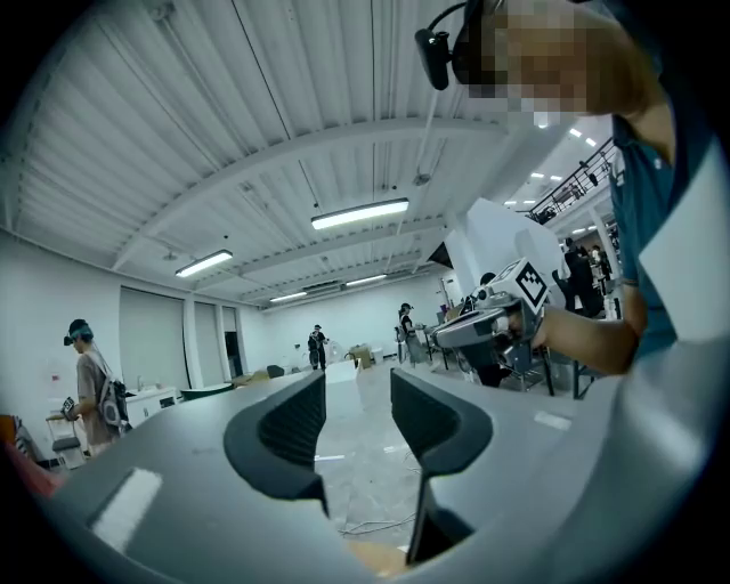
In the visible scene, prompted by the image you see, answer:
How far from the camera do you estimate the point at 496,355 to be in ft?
0.690

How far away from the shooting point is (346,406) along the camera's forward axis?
231.5 centimetres

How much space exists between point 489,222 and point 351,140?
365.1 centimetres

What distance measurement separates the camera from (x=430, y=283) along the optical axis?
5181 millimetres

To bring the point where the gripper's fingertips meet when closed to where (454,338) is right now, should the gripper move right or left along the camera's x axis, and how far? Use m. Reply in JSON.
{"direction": "right", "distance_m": 0.115}

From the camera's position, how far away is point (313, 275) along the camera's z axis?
4543 millimetres

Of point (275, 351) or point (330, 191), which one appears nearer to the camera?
point (330, 191)

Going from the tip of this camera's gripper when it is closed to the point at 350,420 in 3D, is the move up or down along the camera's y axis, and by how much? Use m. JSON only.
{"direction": "down", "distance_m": 1.822}

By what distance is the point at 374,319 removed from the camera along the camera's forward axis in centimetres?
500.1

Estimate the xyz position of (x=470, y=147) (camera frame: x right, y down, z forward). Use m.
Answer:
(1.284, -1.688, 1.478)

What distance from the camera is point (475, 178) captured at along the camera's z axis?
6.078 ft

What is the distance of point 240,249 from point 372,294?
3.629 meters

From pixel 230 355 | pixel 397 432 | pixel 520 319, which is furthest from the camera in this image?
pixel 230 355

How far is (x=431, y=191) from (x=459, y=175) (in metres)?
0.456

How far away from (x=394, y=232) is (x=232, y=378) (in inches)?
224.68

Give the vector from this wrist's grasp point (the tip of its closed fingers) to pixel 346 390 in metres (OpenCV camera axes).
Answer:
(-0.242, 1.460, 2.259)

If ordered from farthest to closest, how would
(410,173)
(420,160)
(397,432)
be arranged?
(410,173), (397,432), (420,160)

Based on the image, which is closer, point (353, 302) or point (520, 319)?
point (520, 319)

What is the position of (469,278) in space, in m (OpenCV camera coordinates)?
(1.933, -0.206, 2.795)

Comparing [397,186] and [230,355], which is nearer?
[397,186]

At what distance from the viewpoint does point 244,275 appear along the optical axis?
3.234 meters

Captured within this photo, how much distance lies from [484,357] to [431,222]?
3.313 m

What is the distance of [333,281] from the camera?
15.820 ft

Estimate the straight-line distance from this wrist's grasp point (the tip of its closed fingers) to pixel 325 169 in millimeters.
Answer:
2002

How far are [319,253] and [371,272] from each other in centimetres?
195.9

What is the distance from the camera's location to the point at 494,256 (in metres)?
2.985

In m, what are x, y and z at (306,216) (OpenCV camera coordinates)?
(-0.770, -1.033, 2.222)
